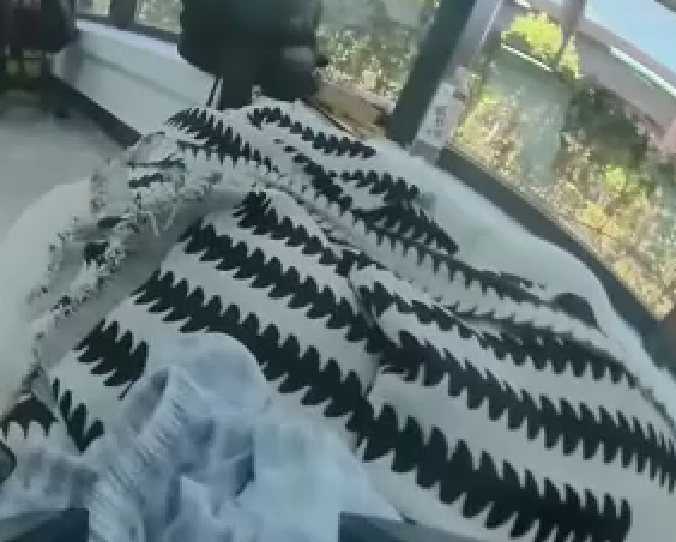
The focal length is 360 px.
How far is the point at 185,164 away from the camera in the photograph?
0.427 metres

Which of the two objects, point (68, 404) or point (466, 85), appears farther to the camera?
point (466, 85)

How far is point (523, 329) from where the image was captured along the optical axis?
315mm

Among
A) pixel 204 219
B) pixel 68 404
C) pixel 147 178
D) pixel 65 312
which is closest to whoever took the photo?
pixel 68 404

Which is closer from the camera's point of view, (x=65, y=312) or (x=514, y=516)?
(x=514, y=516)

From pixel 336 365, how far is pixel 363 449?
6.8 centimetres

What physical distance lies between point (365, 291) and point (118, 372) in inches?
8.28

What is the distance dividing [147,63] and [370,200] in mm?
1020

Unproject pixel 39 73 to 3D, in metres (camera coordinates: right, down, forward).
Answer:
(-1.404, -1.129, 1.381)

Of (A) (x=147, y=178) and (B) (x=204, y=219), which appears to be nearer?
(B) (x=204, y=219)

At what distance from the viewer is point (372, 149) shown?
0.479 meters

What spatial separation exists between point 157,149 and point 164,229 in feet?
0.771

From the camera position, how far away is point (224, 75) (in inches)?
31.39

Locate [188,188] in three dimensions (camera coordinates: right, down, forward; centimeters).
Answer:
(-12.0, -7.3, 28.7)

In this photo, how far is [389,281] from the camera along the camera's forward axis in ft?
1.077

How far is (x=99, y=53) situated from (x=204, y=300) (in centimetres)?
148.2

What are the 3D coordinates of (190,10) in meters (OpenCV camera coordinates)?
(-0.288, -0.625, 0.737)

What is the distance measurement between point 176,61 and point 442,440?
1.118 metres

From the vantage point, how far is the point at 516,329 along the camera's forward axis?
31.6 cm

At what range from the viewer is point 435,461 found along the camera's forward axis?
8.08 inches

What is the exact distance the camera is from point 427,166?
816 millimetres

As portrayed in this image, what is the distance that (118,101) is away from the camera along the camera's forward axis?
1129 mm

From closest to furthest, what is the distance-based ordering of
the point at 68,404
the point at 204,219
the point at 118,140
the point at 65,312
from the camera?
the point at 68,404, the point at 65,312, the point at 204,219, the point at 118,140
